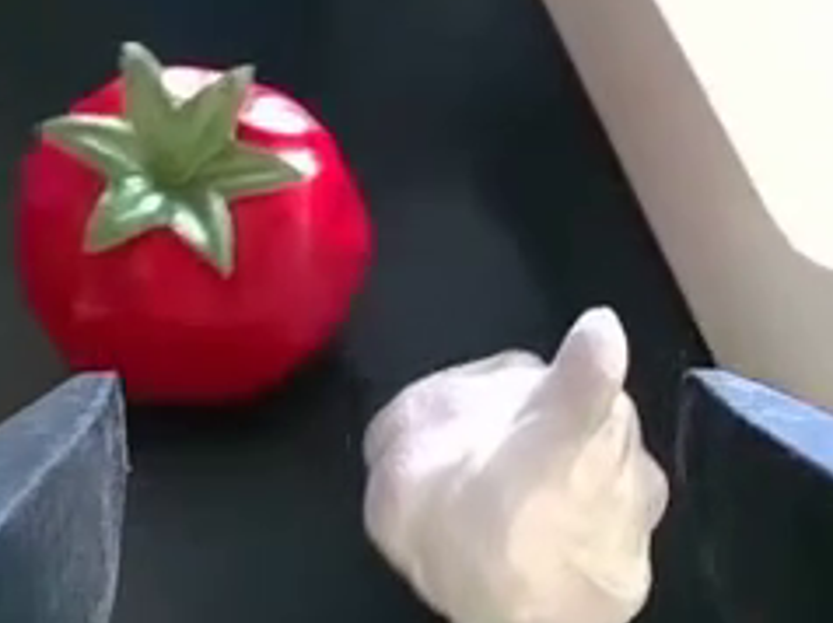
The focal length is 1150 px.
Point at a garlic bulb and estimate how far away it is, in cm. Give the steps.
Pixel: (516, 512)
Endpoints: (386, 562), (648, 455)
Size in the image = √((648 - 386)² + (562 - 455)²) = 283 px
Real size ≈ 5.2 cm
Depth = focal length · real size / size in the image = 1150 · 5.2 / 283 = 21.1 cm
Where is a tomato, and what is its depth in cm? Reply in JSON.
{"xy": [190, 232], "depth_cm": 20.3}
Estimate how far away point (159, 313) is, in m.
0.206
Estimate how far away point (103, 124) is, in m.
0.205
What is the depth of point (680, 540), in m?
0.242
